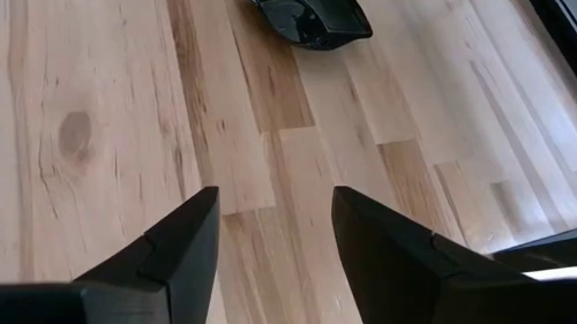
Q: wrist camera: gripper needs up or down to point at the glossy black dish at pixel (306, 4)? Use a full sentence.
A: Judging by the wrist camera, the tool tip reaches alignment with the glossy black dish at pixel (306, 4) by moving up.
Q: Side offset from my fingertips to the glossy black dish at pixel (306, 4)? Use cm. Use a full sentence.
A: The left/right gap between the gripper fingers and the glossy black dish at pixel (306, 4) measures 3.4 cm to the right.
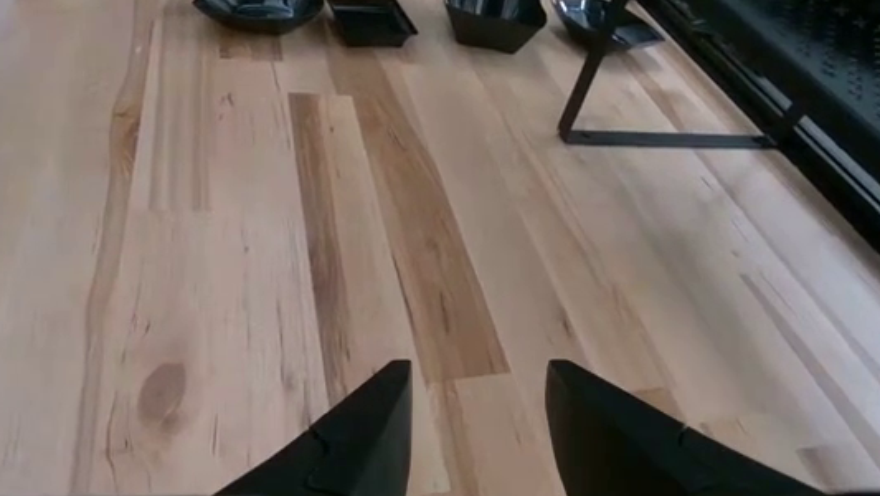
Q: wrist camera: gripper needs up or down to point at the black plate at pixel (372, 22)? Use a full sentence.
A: Judging by the wrist camera, the tool tip reaches alignment with the black plate at pixel (372, 22) by moving up.
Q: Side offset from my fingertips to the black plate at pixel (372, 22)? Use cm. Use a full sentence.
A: The left/right gap between the gripper fingers and the black plate at pixel (372, 22) measures 6.7 cm to the left.
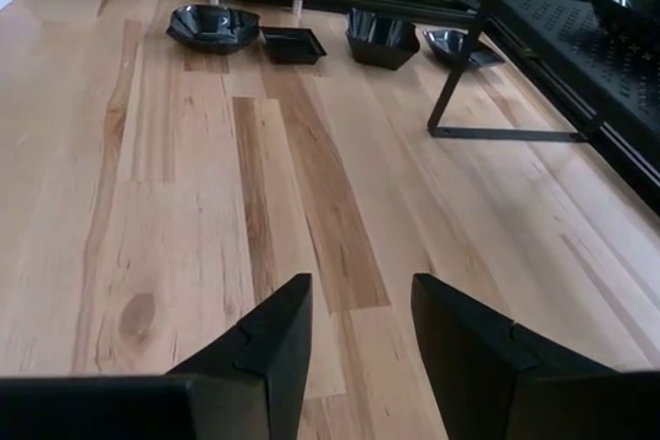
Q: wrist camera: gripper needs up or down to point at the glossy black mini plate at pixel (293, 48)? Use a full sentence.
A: Judging by the wrist camera, the tool tip reaches alignment with the glossy black mini plate at pixel (293, 48) by moving up.
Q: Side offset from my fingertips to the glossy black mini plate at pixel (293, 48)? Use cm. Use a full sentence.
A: The left/right gap between the gripper fingers and the glossy black mini plate at pixel (293, 48) measures 5.6 cm to the left.
